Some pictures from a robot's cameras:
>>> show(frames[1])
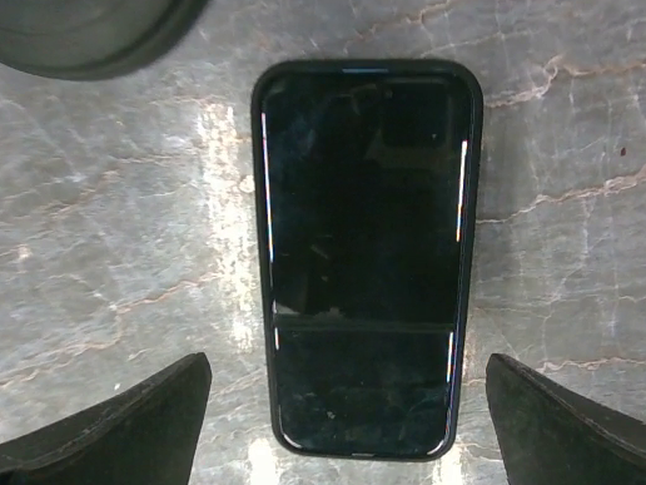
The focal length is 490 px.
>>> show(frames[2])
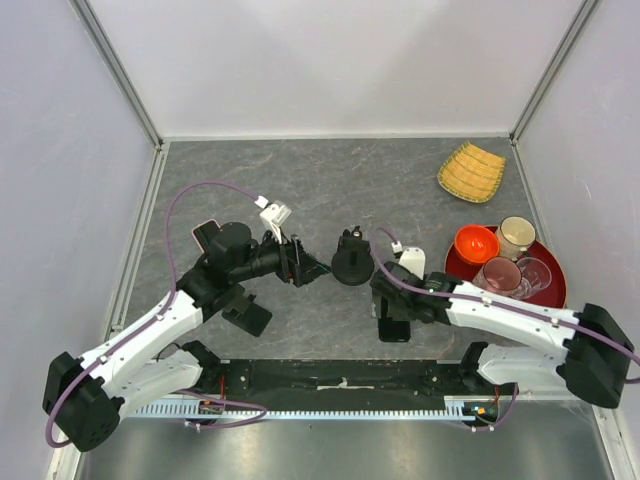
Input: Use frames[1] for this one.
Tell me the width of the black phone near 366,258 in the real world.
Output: My estimate is 76 mm.
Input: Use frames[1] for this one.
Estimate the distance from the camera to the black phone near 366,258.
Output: The depth is 176 mm.
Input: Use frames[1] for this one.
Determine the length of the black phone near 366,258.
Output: Roughly 151 mm.
